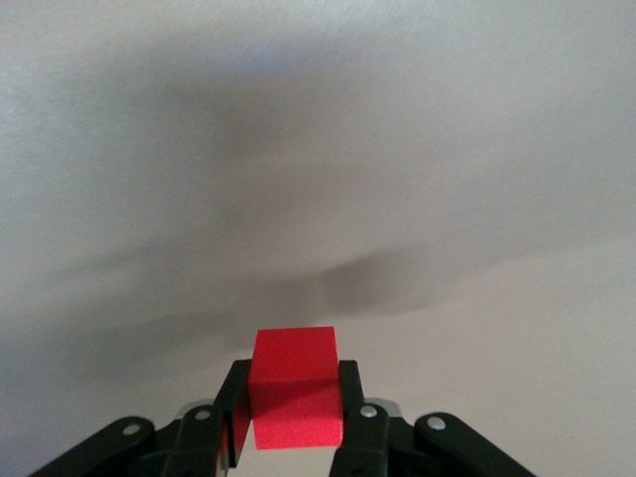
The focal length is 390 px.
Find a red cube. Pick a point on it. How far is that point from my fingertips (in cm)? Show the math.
Where the fingertips would meet: at (294, 380), depth ≈ 16.4 cm
Red cube: at (294, 380), depth ≈ 14.4 cm
Ahead = object depth − fingertip depth = 14.4 − 16.4 = -2.0 cm
Right of the fingertips ≈ 0.1 cm
Down from the fingertips ≈ -0.7 cm
Total distance = √(ahead² + right² + down²) = √((-2.0)² + 0.1² + (-0.7)²) = 2.1 cm
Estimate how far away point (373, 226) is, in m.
0.199
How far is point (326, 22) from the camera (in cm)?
15.5
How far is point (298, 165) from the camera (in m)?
0.182
